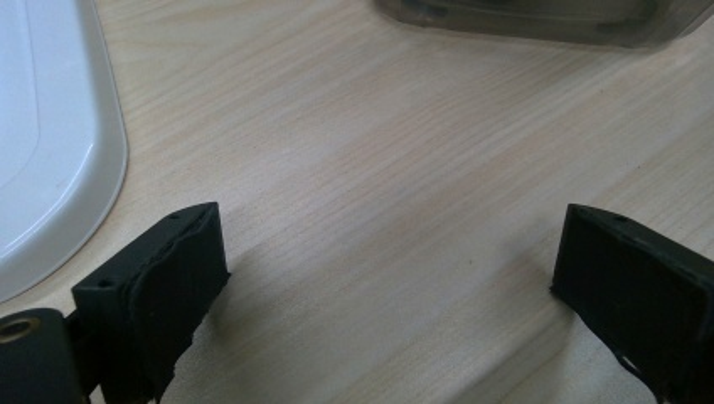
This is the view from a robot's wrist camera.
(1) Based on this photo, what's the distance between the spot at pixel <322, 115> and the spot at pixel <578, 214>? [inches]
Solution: 3.3 in
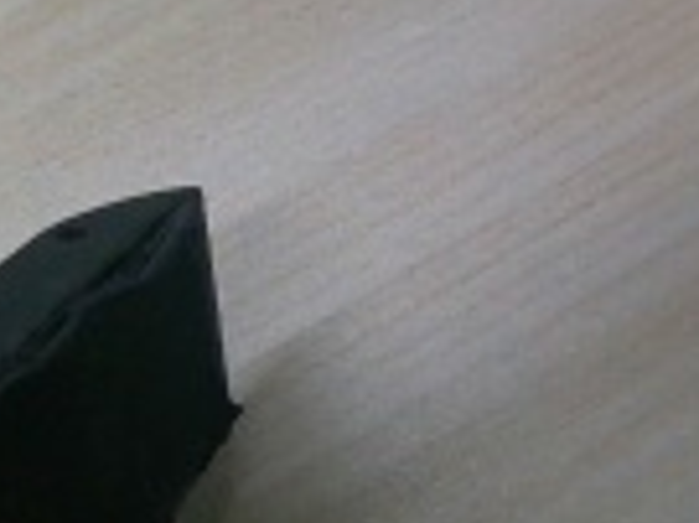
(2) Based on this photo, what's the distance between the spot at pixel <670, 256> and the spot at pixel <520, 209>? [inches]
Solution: 0.6 in
